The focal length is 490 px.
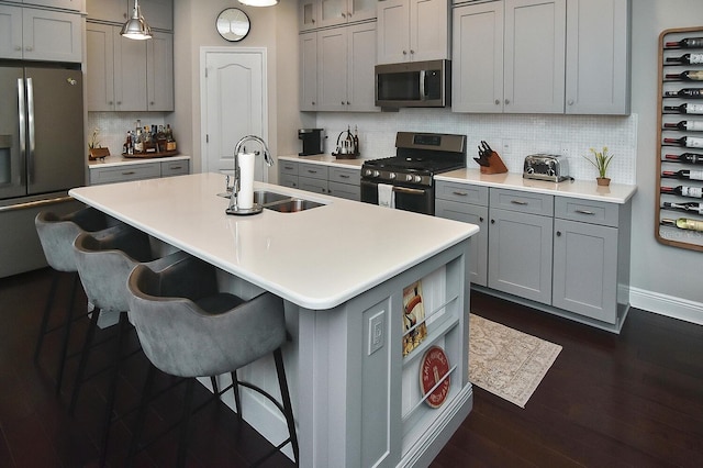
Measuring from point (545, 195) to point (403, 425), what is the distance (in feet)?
6.64

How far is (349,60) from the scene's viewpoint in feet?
16.5

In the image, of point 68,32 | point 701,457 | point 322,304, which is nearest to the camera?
point 322,304

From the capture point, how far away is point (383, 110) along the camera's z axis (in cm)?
493

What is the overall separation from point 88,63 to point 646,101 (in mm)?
4886

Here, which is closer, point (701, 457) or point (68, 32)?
point (701, 457)

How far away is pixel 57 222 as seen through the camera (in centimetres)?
257

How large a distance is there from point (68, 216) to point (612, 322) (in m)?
3.49

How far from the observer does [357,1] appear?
4.95 meters

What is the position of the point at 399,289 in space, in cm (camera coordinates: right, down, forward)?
(17, 20, 178)

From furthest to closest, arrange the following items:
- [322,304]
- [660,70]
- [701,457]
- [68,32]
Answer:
[68,32]
[660,70]
[701,457]
[322,304]

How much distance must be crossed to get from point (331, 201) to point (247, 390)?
3.71ft

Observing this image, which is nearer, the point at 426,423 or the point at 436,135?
the point at 426,423

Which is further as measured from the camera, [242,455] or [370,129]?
[370,129]

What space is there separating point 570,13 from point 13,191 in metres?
4.52

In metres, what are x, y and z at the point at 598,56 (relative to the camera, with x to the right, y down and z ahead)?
(1.64, -1.18, 3.28)

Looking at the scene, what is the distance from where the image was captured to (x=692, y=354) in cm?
294

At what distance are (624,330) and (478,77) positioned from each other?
7.07 feet

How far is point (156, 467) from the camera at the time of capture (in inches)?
79.3

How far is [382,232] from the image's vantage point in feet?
7.06

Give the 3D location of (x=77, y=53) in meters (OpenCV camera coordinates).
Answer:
(-2.44, -1.61, 4.39)

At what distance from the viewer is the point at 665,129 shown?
3281mm

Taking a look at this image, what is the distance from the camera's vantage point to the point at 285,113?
5.55 metres
